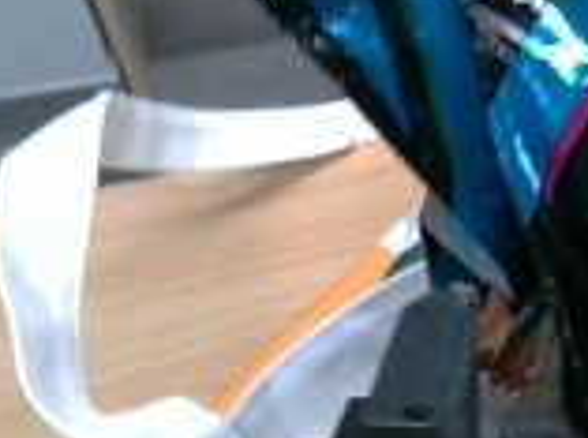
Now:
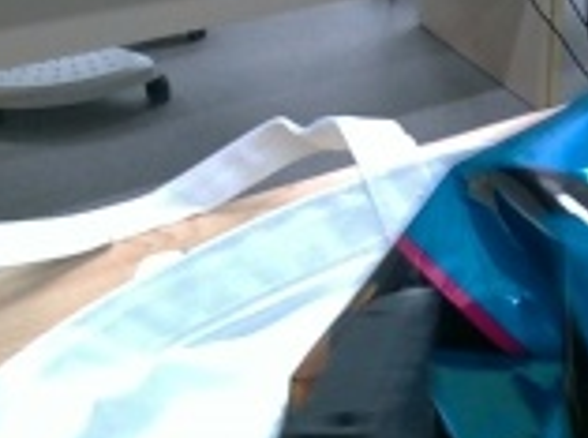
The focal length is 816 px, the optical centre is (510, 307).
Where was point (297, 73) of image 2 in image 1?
out of view
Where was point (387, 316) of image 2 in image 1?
on the gripper
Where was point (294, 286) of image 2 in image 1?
out of view
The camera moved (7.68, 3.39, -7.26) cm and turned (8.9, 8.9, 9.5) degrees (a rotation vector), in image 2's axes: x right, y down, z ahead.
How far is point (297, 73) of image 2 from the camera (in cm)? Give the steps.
Match in image 1: out of view, so can't triangulate
Depth ≈ 187.2 cm
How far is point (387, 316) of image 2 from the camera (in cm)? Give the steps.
Match in image 1: it moves with the camera, so can't triangulate
Depth ≈ 9.6 cm
